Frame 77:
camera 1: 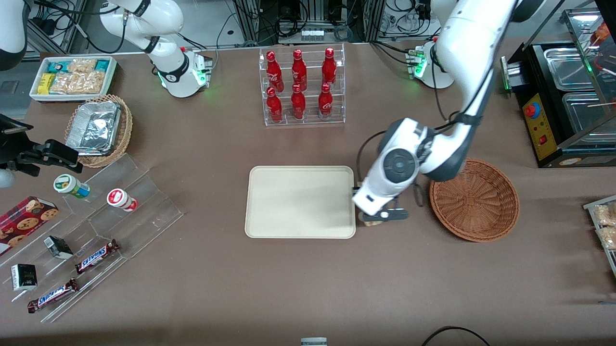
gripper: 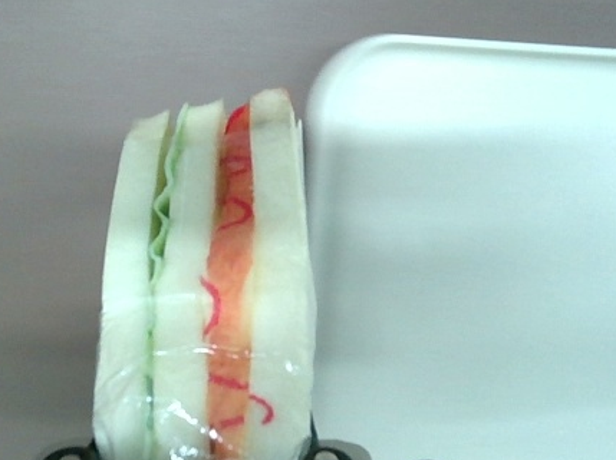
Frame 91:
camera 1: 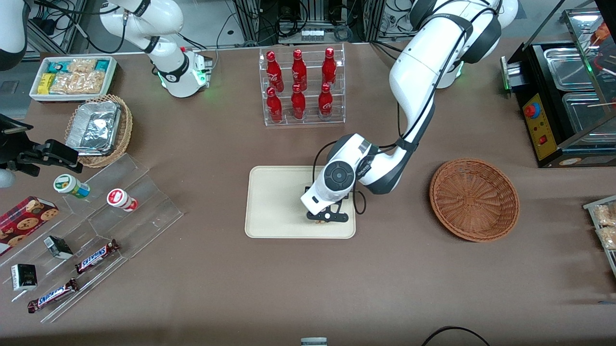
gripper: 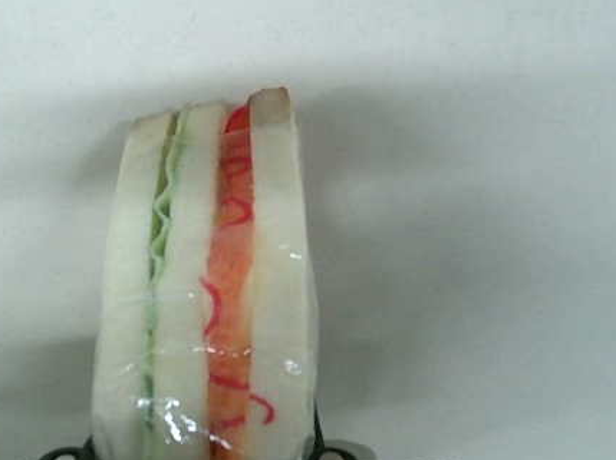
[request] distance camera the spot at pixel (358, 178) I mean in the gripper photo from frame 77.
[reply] Looks like 0.268 meters.
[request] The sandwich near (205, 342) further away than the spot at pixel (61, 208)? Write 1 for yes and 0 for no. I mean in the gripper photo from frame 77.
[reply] 0
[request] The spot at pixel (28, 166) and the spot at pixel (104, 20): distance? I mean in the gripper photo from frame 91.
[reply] Somewhere around 0.051 meters.
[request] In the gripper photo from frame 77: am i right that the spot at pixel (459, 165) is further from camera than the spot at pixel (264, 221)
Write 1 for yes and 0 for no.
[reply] 1
